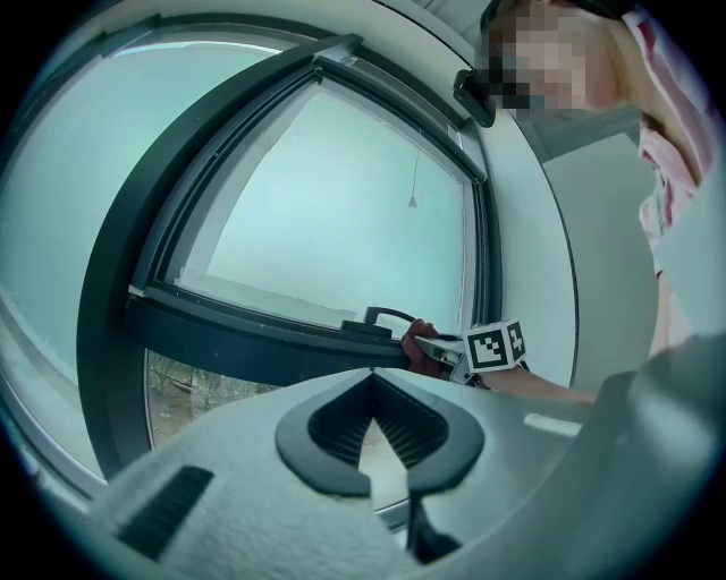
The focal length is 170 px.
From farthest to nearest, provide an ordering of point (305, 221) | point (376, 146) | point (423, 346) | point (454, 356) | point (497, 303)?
point (497, 303)
point (376, 146)
point (305, 221)
point (423, 346)
point (454, 356)

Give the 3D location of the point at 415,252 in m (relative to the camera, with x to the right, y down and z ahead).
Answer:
(0.146, -0.106, 0.488)

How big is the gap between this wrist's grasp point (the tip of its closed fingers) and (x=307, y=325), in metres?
0.194

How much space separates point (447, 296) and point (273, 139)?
0.677m

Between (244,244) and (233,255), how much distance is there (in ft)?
0.100

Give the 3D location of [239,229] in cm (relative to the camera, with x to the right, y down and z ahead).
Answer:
(-24.6, -11.5, 28.1)

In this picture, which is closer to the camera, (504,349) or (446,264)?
(504,349)

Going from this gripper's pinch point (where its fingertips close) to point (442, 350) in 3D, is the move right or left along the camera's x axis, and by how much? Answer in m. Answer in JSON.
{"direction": "right", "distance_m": 0.128}

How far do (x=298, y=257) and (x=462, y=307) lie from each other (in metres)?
0.555

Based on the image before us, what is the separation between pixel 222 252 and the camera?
26.4 cm

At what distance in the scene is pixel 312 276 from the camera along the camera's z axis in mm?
343

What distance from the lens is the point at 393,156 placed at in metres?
0.491

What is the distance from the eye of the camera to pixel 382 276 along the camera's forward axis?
42.4 cm

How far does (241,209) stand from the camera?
283mm

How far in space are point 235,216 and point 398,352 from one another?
1.416ft

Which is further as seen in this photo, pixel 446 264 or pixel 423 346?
pixel 446 264

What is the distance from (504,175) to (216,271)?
1.102 metres

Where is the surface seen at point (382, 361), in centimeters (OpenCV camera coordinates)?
(3.3, 14.7, 32.3)

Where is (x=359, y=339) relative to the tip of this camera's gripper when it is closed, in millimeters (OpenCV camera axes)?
(-21, 43, 202)

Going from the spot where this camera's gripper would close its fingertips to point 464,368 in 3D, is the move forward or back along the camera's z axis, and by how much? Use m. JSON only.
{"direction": "forward", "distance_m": 0.121}

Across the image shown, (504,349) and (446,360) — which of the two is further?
(446,360)

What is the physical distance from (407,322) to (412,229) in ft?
0.897

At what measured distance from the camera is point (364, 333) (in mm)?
337

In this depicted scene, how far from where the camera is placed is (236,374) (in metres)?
0.205

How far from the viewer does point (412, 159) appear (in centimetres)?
53.6

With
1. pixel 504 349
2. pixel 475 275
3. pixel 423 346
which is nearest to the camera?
pixel 504 349

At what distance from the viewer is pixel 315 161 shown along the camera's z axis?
0.364 m
